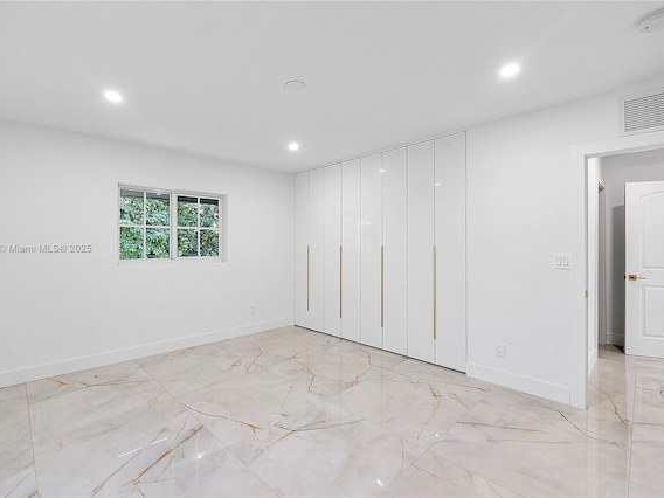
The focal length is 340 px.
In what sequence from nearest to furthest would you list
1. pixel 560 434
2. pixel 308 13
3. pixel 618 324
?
pixel 308 13
pixel 560 434
pixel 618 324

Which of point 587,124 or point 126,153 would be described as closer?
point 587,124

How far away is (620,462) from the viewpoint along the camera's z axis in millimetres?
2119

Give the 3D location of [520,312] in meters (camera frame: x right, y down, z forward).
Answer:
(1.67, 0.57, 3.13)

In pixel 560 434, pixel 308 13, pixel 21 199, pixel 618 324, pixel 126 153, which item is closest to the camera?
pixel 308 13

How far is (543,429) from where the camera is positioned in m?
2.47

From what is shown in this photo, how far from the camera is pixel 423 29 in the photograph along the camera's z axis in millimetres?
1899

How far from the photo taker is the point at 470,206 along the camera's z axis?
3456mm

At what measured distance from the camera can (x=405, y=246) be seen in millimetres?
4024

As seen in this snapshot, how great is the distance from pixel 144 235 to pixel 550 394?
14.7 feet

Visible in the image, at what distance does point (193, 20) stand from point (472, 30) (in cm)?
150

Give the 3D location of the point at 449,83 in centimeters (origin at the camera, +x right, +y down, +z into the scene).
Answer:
(84, -120, 253)

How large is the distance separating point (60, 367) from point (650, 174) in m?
7.02

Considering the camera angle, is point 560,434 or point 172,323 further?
point 172,323

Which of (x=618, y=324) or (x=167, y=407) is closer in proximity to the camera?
(x=167, y=407)

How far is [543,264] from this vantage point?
9.87 feet

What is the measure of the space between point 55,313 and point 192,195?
6.62 ft

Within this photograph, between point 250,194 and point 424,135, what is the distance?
8.39 feet

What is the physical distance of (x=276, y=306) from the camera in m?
5.30

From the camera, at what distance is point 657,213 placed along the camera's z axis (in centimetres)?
411

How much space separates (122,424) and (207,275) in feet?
7.46

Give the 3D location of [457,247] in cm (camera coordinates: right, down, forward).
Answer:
(128, -2, 357)

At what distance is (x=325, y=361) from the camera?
12.6 feet
